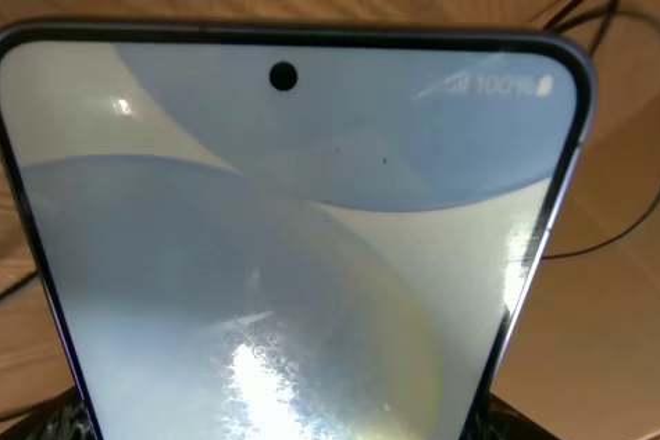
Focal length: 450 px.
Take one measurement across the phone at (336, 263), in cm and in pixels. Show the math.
Physical size ≈ 7.7 cm
Edges: (37, 258), (534, 267)
Size in the image = √((534 - 37)² + (267 - 258)²) = 497 px
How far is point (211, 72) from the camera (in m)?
0.06
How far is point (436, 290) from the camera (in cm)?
7.0
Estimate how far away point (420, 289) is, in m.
0.07
